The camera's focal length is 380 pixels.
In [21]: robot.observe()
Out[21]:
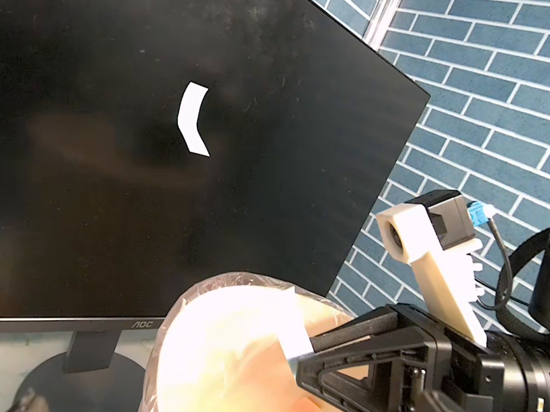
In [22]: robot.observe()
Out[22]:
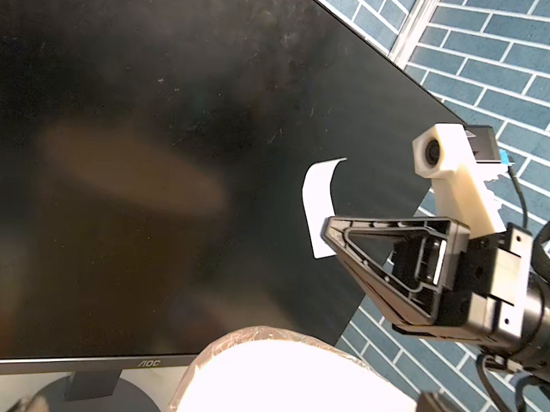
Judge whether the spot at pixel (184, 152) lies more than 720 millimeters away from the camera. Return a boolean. False
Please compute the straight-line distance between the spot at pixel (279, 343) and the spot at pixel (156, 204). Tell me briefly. Looks like 140 millimeters.
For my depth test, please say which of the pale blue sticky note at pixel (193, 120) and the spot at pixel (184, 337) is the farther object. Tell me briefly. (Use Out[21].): The pale blue sticky note at pixel (193, 120), by depth.
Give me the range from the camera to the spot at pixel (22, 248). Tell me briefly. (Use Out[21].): Looks like 298 millimeters.
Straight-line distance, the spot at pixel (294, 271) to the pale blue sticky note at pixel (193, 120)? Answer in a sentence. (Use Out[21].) I'd say 267 millimeters.
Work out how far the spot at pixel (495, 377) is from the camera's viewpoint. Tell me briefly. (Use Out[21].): Close to 227 millimeters.
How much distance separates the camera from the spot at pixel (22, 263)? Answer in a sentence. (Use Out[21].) Its depth is about 304 millimeters.
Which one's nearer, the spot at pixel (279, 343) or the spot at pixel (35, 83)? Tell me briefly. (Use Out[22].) The spot at pixel (35, 83), it seems.
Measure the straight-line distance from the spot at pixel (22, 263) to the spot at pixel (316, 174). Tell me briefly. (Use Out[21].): 320 millimeters or so.
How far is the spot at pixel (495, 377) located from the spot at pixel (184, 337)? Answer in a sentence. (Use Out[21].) The distance is about 180 millimeters.
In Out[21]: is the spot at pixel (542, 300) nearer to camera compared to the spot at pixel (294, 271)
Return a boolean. True
